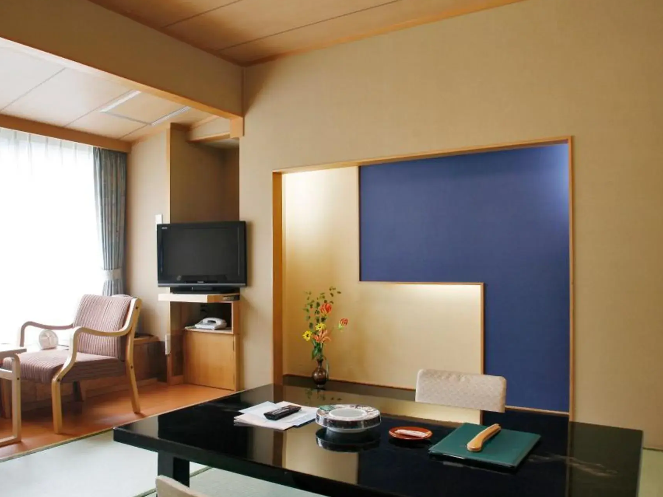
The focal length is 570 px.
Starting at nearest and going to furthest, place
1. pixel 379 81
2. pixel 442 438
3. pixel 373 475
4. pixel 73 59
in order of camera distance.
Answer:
pixel 373 475 < pixel 442 438 < pixel 73 59 < pixel 379 81

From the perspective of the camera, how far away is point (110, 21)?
3628mm

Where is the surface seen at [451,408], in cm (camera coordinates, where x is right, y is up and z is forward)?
(50, -67, 242)

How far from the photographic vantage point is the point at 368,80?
4.27 metres

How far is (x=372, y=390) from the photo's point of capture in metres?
4.95

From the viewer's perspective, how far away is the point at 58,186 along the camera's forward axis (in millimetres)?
4944

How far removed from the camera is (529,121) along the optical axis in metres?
3.70

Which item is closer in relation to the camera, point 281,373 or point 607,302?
point 607,302

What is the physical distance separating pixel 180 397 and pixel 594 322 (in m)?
3.19

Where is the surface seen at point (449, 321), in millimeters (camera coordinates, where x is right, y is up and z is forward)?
(954, -599, 4723)

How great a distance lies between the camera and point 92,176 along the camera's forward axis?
5237 mm

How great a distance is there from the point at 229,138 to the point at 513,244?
2627 millimetres

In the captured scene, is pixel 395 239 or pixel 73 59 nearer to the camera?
pixel 73 59

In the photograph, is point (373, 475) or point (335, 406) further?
point (335, 406)

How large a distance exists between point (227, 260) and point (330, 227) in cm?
105

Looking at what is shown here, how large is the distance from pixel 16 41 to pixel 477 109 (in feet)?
9.23

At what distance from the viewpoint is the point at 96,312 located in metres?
4.48

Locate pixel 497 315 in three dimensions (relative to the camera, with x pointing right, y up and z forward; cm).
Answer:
(123, -50, 435)

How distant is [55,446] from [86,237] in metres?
2.31

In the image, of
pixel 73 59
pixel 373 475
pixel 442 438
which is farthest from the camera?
pixel 73 59

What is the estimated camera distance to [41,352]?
413cm

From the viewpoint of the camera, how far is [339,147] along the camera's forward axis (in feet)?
14.4

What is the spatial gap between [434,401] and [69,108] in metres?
3.72
